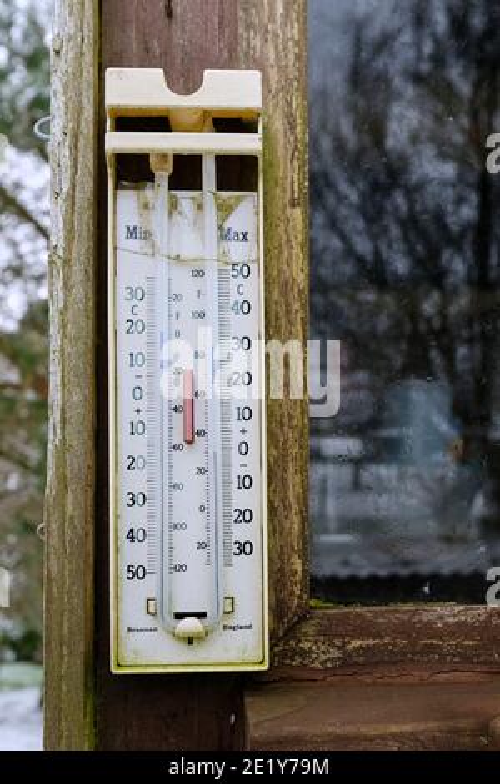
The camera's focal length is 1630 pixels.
- Estimate the real-world distance between the outdoor thermometer at (185, 374) and the spot at (394, 541). Give it in centimetres. Reply in plain English.
- The distance is about 12 centimeters.
- i need the depth for the outdoor thermometer at (185, 374)
Give it in centimetres. Reply in plain English.
- About 62 centimeters.
- Under 90 centimeters from the camera, the spot at (394, 541)? (yes/no)
- Yes
